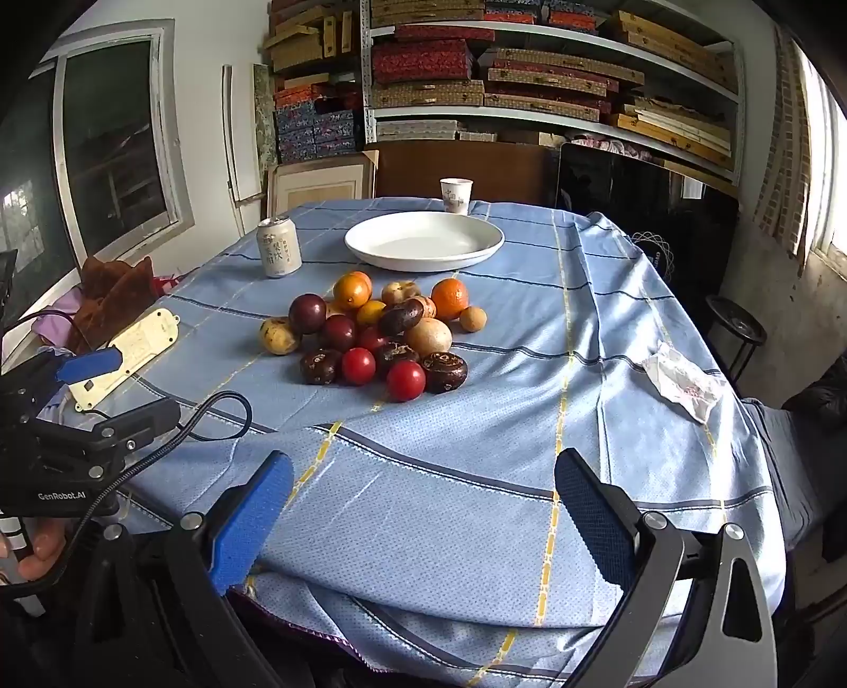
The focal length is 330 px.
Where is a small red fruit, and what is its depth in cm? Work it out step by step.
Pixel: (407, 378)
Edges: (406, 361), (406, 400)
Size in the image = 400 − 361 = 39 px
Physical size ≈ 3.2 cm
Distance from the camera = focal length × physical size / size in the image = 330 × 3.2 / 39 = 27.1 cm
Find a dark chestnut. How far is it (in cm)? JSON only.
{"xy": [445, 371], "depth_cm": 27.3}
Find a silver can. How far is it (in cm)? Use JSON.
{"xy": [278, 242], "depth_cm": 43.4}
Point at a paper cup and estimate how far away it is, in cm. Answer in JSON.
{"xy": [454, 189], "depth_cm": 64.1}
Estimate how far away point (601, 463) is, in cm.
21.2
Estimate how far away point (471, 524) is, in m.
0.176
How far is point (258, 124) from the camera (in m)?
1.279
